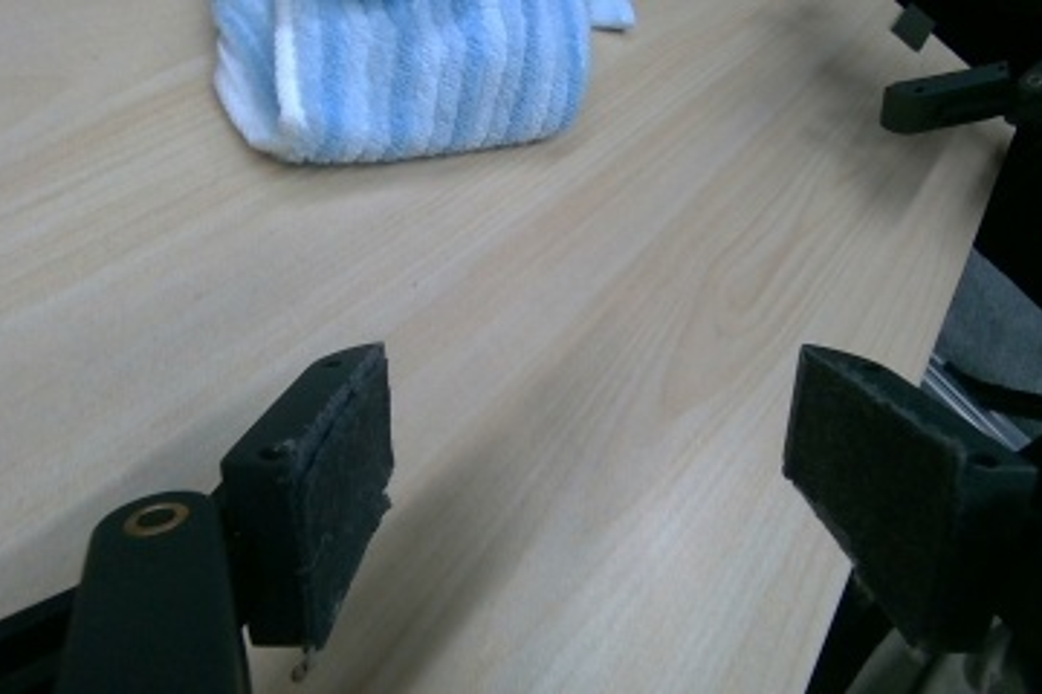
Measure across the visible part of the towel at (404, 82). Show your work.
Real span ≈ 10.5 cm
Opposite edges: (215, 82), (586, 82)
Span in the image = 586 − 215 = 371 px
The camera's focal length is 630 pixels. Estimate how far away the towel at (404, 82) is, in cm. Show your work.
Depth = focal length × real span / span in the image = 630 × 10.5 / 371 = 17.8 cm
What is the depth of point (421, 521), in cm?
14.0
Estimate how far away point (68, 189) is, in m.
0.142
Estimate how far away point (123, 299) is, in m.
0.136
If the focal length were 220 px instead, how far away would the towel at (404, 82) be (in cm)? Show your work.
Depth = focal length × real span / span in the image = 220 × 10.5 / 371 = 6.2 cm
